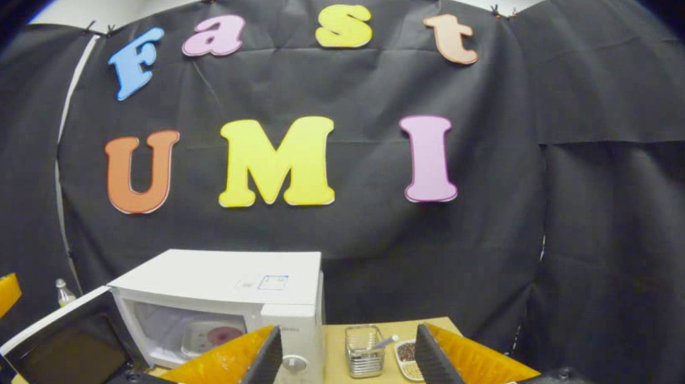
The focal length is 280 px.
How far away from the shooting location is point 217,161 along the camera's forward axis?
2.568ft

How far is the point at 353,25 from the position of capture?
821mm

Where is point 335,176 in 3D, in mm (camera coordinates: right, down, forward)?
(-22, -55, 827)

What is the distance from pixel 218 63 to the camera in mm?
758

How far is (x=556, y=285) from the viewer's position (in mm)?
697

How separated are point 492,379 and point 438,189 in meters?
0.800

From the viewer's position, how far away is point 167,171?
770mm

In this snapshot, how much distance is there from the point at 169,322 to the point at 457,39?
4.561 feet

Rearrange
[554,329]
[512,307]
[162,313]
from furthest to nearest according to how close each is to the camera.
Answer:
[512,307] → [554,329] → [162,313]

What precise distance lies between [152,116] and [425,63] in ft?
3.217

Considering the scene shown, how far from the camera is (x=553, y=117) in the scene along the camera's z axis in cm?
72.7

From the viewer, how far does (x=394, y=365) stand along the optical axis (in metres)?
0.476

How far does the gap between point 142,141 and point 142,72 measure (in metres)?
0.342

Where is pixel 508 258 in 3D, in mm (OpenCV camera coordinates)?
(606, 251, 819)

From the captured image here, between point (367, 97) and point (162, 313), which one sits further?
point (367, 97)

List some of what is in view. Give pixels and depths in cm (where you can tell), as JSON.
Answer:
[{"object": "plate", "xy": [209, 335], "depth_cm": 50.5}, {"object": "microwave", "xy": [234, 295], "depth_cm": 39.8}, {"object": "metal mesh basket", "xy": [359, 354]}]

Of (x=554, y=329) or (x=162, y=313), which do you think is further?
(x=554, y=329)

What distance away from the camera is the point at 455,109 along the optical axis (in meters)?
0.822
